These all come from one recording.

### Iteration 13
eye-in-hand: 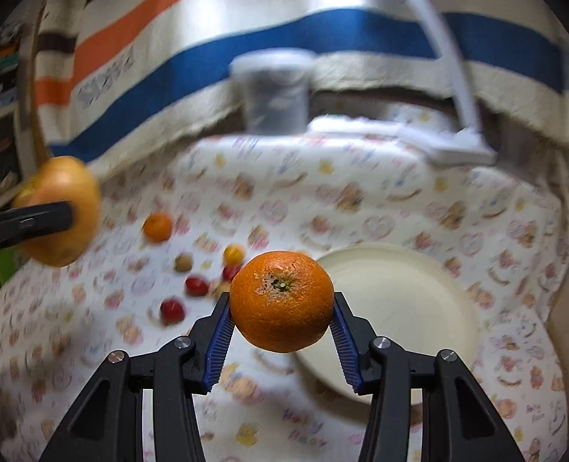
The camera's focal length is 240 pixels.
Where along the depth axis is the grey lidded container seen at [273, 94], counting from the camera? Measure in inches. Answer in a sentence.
It's 9.1 inches away.
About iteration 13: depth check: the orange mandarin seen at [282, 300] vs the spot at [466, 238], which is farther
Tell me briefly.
The spot at [466, 238], I'd say.

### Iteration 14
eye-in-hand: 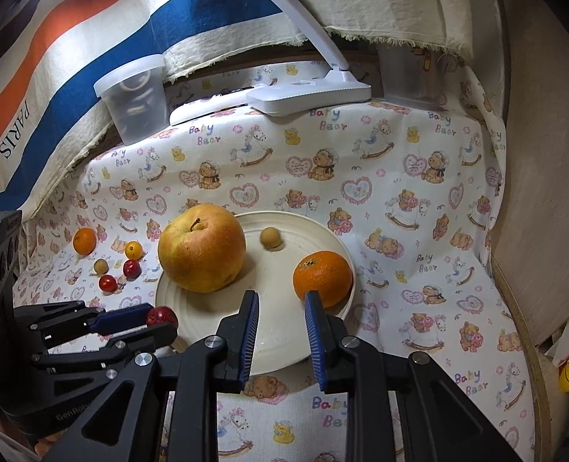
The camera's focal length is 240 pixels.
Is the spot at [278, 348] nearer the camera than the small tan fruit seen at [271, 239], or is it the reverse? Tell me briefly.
Should be the spot at [278, 348].

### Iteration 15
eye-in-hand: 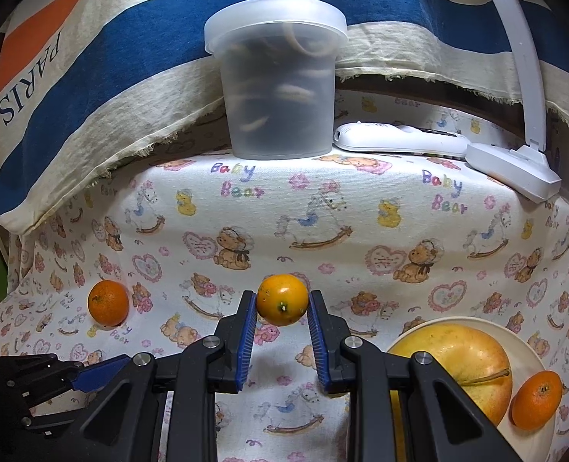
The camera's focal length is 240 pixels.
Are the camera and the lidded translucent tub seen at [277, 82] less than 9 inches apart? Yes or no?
Yes.
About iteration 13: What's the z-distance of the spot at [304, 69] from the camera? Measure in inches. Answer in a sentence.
Its depth is about 8.6 inches.
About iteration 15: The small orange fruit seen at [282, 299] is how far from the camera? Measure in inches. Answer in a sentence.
That's 4.1 inches.
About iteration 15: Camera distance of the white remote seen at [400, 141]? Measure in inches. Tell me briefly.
Depth: 5.9 inches.
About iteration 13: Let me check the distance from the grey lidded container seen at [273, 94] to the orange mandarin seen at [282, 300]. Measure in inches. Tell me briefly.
About 9.0 inches, straight-line.
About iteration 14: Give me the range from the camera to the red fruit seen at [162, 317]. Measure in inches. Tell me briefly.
5.9 inches or so.
